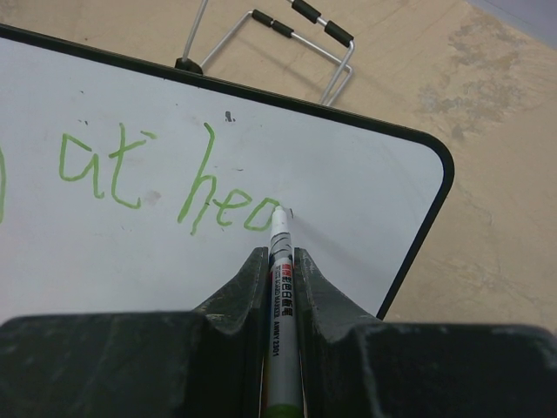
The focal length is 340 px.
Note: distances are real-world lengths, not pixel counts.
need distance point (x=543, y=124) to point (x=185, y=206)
~41.0 centimetres.
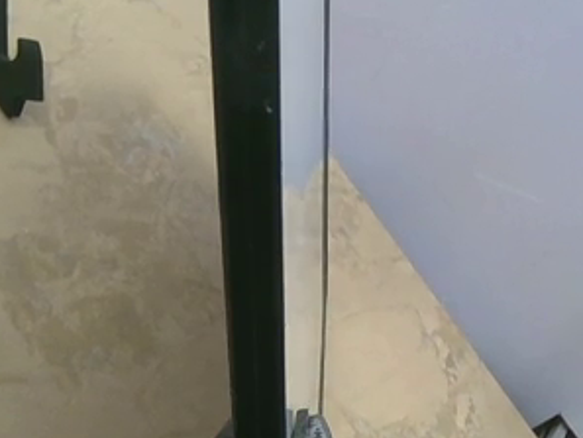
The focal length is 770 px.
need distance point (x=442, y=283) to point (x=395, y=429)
~23.5 centimetres.
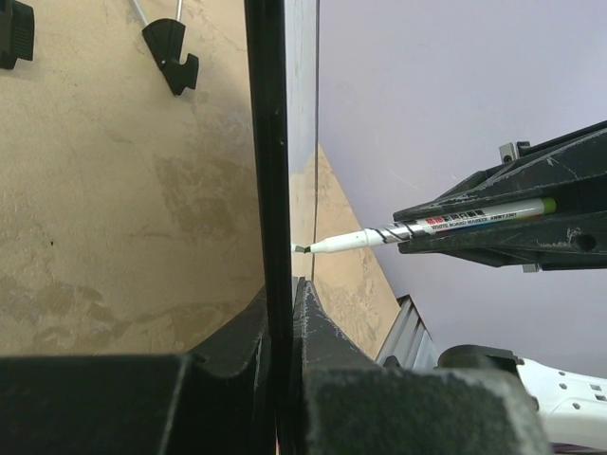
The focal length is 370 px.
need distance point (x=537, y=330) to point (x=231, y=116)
~58.0 centimetres.
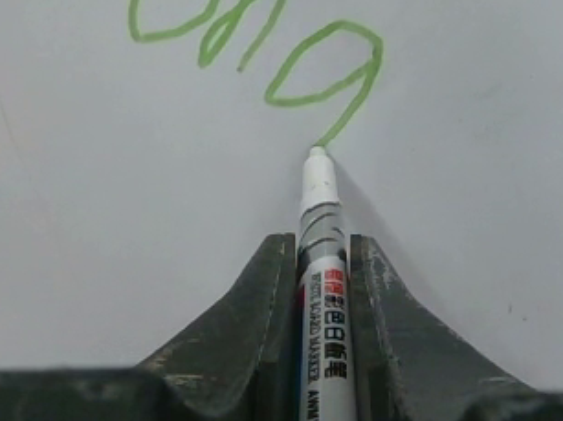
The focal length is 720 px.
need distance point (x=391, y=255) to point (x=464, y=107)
~4.3 centimetres.
